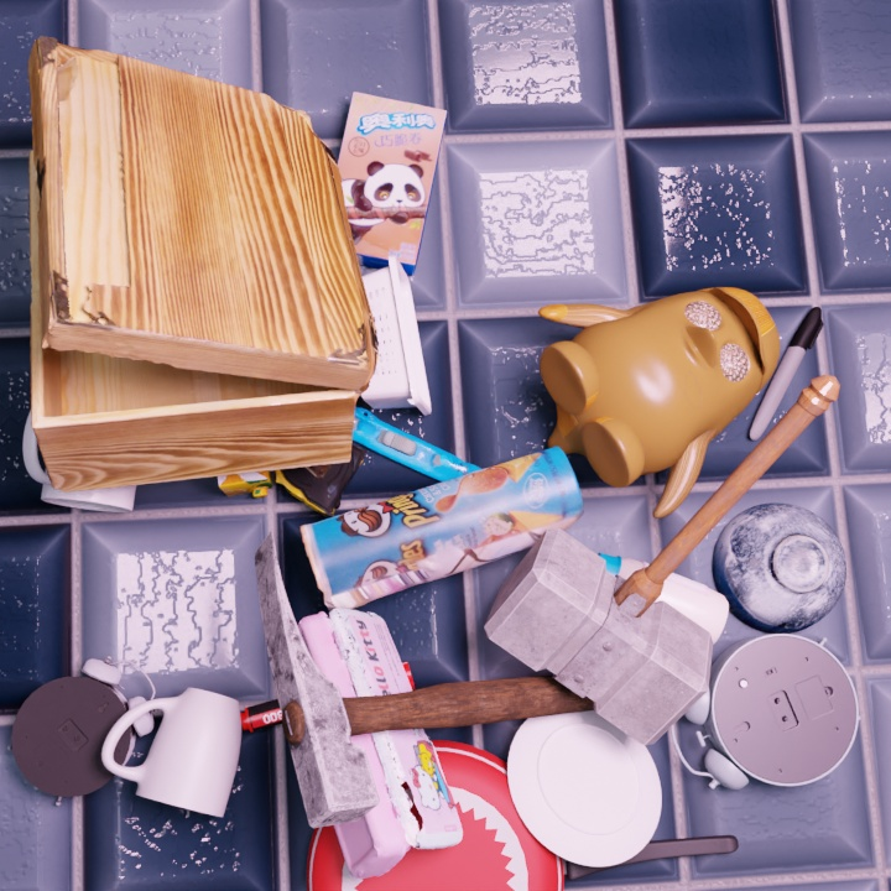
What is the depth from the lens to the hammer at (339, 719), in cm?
89.5
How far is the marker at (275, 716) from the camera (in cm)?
94.7
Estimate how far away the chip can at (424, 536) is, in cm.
94.6
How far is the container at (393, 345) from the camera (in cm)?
97.4
